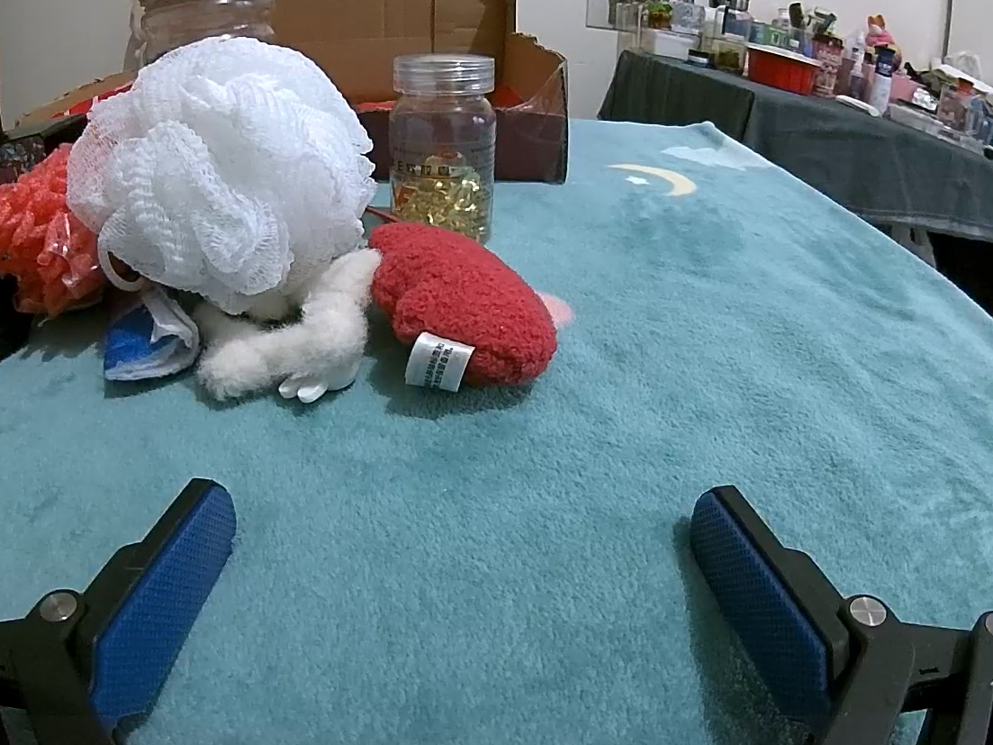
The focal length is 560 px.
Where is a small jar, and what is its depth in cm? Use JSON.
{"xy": [442, 120], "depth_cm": 20.0}
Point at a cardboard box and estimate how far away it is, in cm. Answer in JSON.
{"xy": [356, 19], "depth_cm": 46.8}
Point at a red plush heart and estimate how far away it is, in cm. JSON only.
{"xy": [437, 279], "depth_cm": 14.1}
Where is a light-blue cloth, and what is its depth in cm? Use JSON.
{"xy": [462, 661], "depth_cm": 8.3}
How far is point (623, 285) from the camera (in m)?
0.202
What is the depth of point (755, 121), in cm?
70.2
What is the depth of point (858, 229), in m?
0.280
